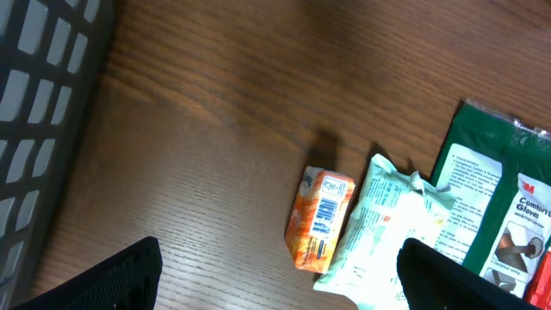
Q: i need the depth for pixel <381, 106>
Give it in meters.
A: 0.26
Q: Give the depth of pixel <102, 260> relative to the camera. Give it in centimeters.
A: 24
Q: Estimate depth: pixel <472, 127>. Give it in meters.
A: 0.27
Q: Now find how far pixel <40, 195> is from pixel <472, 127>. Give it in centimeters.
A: 36
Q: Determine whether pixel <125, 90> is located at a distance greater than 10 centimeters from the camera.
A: yes
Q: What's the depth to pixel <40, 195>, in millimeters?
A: 193
